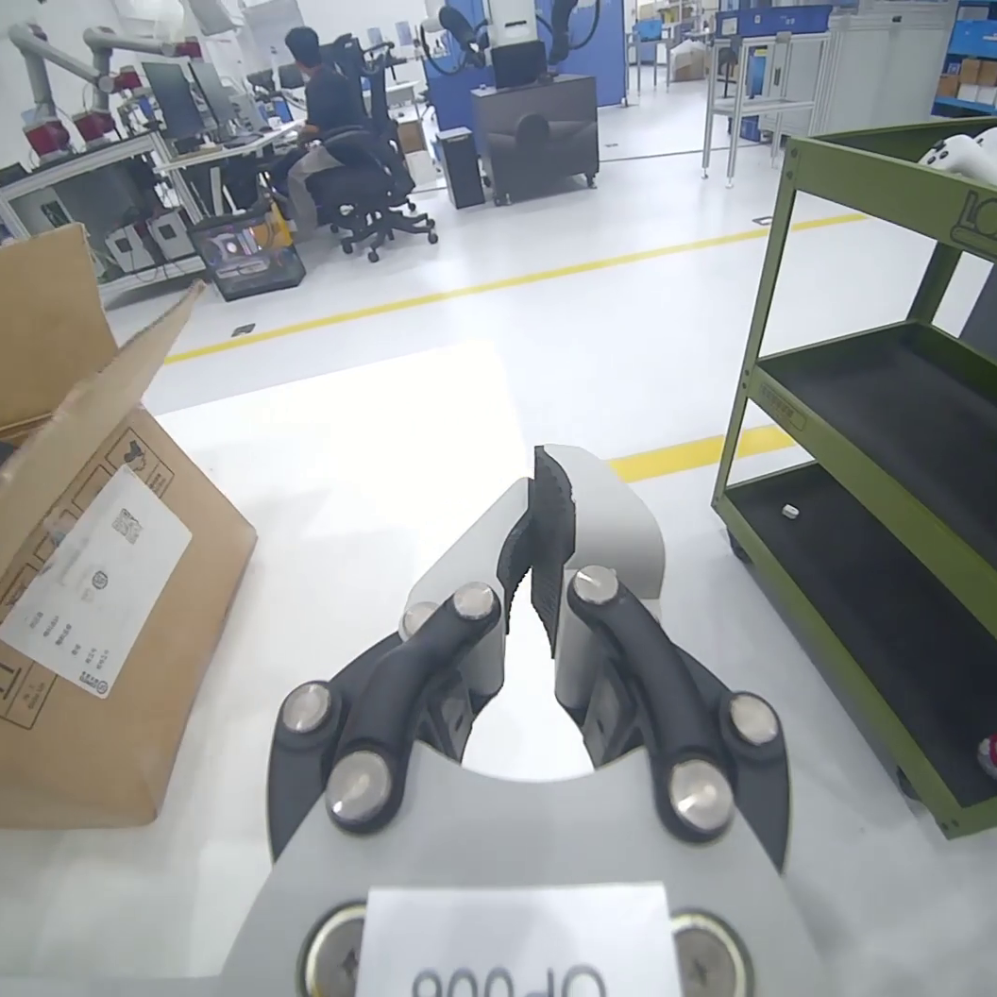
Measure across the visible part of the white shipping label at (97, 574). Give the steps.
Real size ≈ 6.9 cm
Endpoints: (56, 547), (150, 610)
Size in pixels = √((150 - 56)² + (610 - 547)²) = 113 px
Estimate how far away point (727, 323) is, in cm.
171.1
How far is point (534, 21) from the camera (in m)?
2.65
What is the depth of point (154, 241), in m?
2.61
